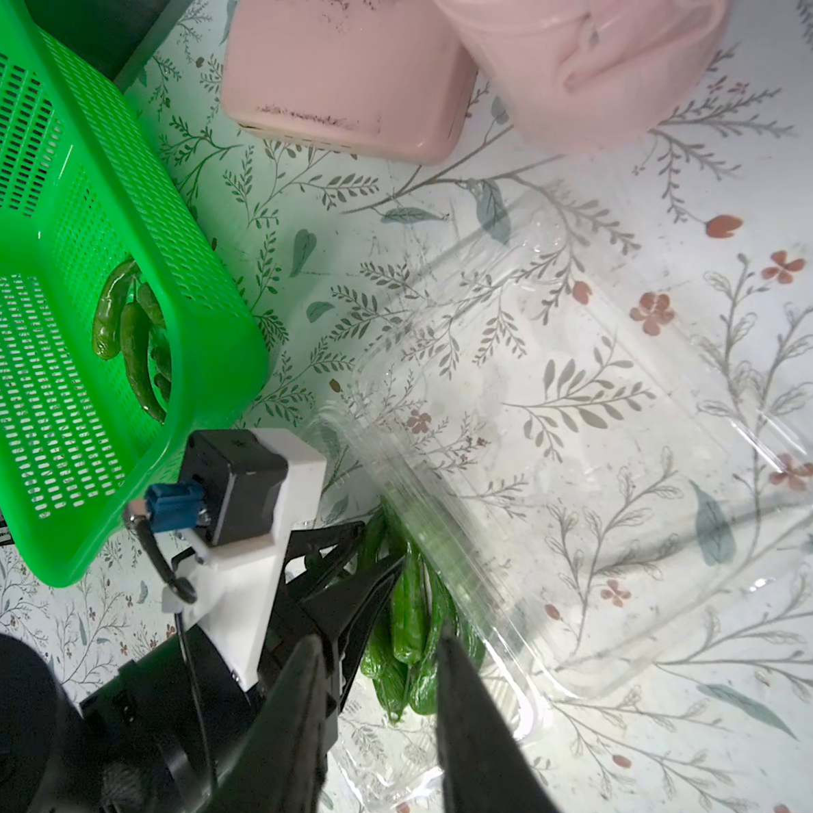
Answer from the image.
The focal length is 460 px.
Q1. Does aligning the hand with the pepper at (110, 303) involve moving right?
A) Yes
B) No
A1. B

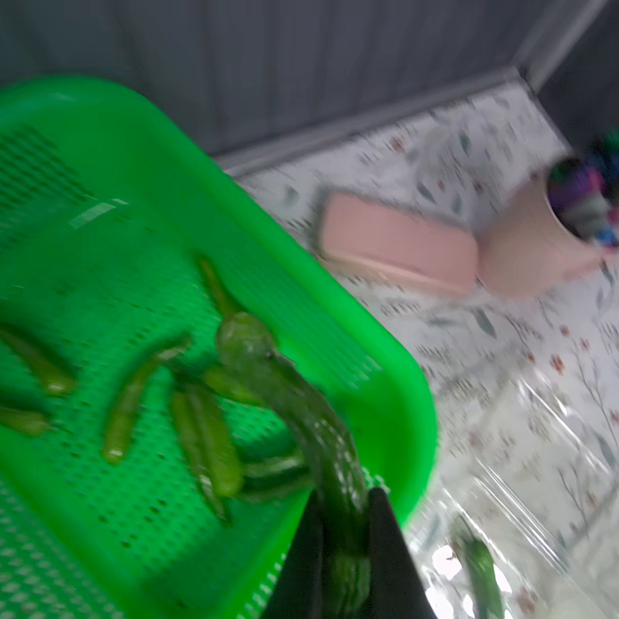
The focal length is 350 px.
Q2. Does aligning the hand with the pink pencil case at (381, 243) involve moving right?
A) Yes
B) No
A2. A

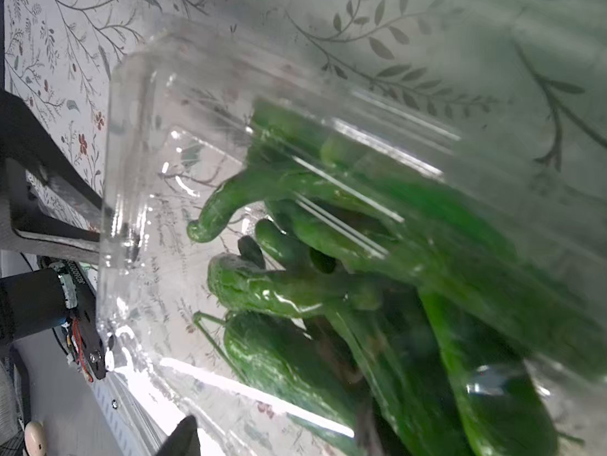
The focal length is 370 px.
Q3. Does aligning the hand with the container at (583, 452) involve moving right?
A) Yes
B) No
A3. A

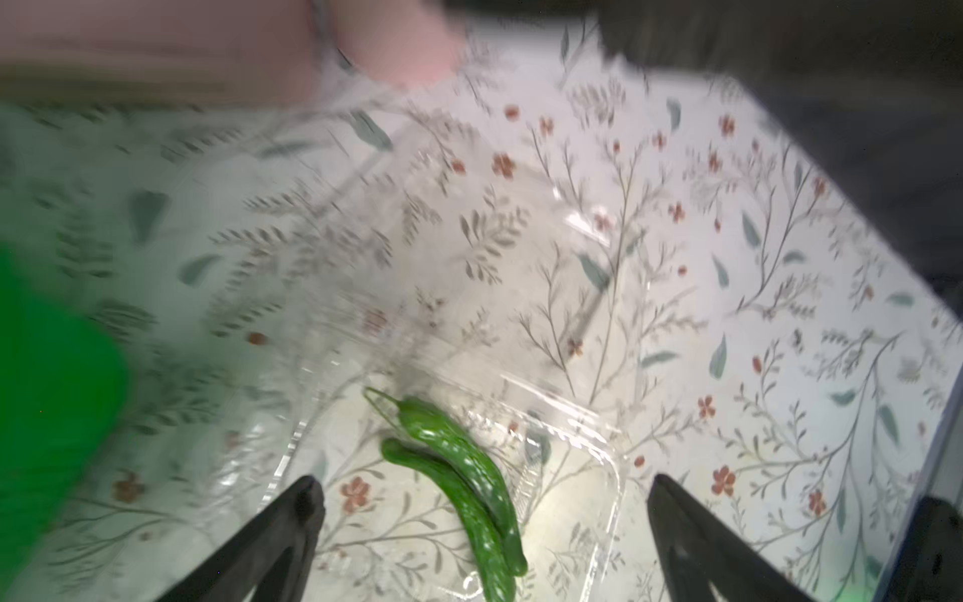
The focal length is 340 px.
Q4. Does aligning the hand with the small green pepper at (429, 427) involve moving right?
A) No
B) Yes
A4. A

